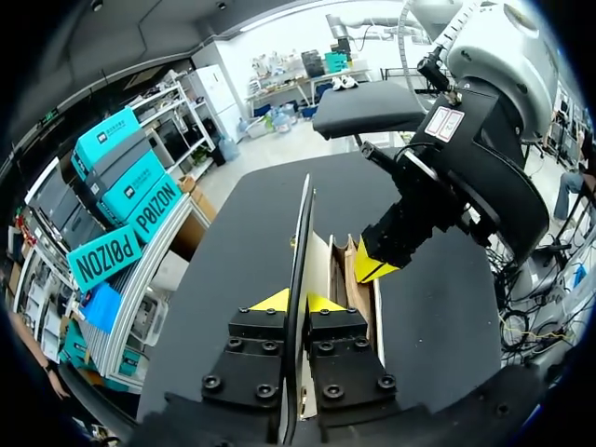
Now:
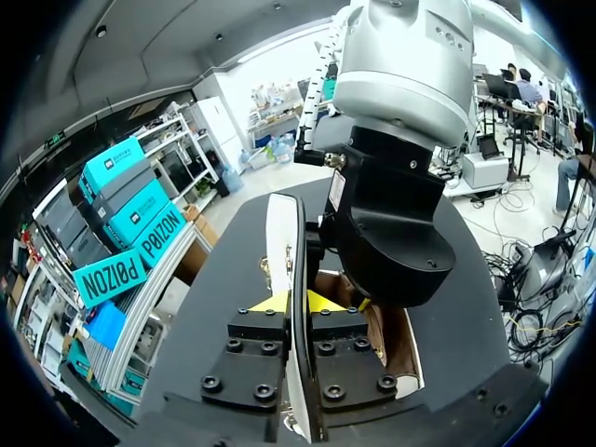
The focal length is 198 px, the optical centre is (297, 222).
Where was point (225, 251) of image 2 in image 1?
[225, 228]
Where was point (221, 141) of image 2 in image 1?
[218, 109]
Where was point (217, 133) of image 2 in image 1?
[215, 102]
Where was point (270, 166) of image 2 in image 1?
[268, 135]
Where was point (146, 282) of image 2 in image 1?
[141, 259]
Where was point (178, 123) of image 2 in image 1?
[175, 91]
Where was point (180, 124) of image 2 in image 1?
[177, 92]
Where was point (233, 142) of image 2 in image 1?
[231, 110]
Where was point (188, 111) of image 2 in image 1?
[186, 79]
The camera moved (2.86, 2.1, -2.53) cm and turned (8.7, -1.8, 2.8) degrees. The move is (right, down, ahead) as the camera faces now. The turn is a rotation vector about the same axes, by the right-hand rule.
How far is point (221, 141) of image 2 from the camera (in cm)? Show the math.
In image 1: (218, 109)
Lens distortion: too large to triangulate
Estimated depth ~ 372.4 cm
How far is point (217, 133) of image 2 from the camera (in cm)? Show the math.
In image 1: (215, 102)
Lens distortion: too large to triangulate
Estimated depth ~ 362.6 cm
